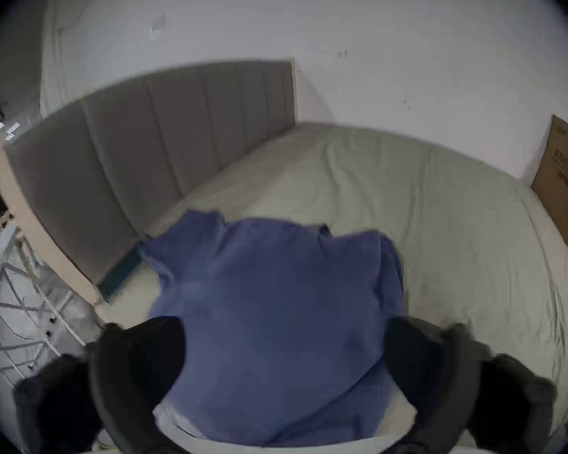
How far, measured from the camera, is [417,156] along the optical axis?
0.598 meters

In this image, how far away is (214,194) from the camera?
490 millimetres

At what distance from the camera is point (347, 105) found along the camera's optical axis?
0.869 meters

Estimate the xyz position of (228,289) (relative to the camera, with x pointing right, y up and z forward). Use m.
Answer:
(-0.082, -0.093, 0.278)

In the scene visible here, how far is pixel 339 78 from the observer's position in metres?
0.789

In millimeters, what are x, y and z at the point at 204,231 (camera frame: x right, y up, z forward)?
(-156, -8, 372)

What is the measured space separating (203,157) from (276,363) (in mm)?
526

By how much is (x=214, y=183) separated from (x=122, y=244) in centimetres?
29.9

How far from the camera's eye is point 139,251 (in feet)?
1.135

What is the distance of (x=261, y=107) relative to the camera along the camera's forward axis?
0.683m

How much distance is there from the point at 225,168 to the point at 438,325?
656mm

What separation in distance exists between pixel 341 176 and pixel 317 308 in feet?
1.199

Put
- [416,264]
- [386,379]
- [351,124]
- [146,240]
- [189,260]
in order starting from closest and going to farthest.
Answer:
[386,379]
[416,264]
[189,260]
[146,240]
[351,124]

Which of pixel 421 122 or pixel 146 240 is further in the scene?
pixel 421 122

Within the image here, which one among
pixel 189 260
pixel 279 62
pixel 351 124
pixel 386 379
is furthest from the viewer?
pixel 351 124

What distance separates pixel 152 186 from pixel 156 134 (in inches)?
4.66

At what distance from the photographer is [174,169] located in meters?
0.436

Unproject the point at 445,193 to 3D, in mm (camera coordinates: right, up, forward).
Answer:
(439, 93, 419)

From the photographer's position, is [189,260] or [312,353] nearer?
[312,353]

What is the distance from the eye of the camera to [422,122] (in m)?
0.736

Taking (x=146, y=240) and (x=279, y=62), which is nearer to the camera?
(x=146, y=240)

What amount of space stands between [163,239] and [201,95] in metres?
0.384

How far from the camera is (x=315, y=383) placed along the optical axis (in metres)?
0.173
